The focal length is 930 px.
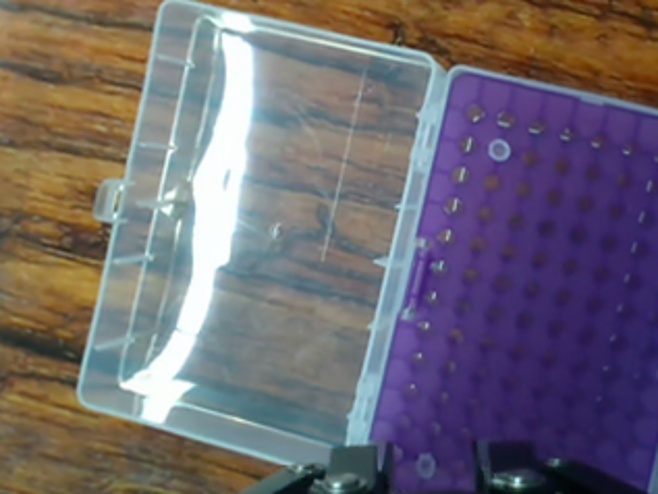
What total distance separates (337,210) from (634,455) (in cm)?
11.8

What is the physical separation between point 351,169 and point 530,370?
88 mm

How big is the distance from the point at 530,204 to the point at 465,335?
0.133 ft

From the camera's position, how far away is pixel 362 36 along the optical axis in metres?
0.30

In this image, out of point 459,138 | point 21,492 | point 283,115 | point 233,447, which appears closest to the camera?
point 459,138

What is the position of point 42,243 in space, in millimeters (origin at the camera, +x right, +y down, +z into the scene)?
(-91, -1, 318)

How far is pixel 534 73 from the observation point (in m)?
0.29

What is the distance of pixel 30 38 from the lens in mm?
311

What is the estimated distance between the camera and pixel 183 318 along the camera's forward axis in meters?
0.31

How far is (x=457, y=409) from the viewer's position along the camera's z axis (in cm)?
26.2

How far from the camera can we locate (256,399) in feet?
1.03

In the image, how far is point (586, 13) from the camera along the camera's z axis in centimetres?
29.0

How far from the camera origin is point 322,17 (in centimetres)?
30.0

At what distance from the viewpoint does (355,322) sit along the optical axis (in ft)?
1.01

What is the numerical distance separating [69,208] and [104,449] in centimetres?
7.9

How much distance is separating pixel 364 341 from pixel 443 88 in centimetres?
9.2

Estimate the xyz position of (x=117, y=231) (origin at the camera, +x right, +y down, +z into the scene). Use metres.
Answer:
(-0.064, -0.005, 0.299)

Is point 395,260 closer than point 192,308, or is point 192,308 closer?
point 395,260

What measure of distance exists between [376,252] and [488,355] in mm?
60

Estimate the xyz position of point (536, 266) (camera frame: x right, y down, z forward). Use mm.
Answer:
(57, 6, 256)

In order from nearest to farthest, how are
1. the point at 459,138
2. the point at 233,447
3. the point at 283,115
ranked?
the point at 459,138
the point at 233,447
the point at 283,115

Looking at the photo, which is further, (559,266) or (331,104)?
(331,104)
